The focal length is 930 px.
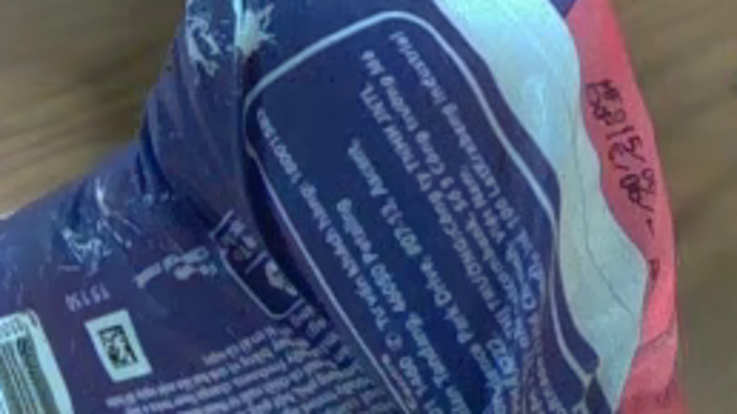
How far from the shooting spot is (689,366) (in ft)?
0.919

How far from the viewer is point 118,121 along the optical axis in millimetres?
265

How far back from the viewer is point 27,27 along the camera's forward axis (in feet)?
0.867

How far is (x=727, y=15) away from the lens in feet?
0.991

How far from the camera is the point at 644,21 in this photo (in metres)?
0.296

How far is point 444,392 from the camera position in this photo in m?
0.073
